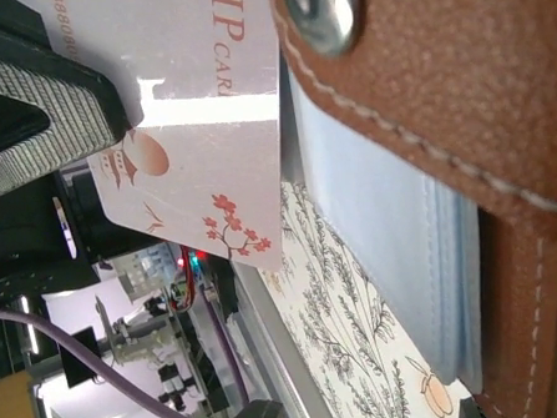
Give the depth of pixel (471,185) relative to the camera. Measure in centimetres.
4.5 centimetres
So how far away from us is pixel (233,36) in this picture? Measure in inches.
4.1 inches
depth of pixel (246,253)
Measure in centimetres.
14.3 centimetres
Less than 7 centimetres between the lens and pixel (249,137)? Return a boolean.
false
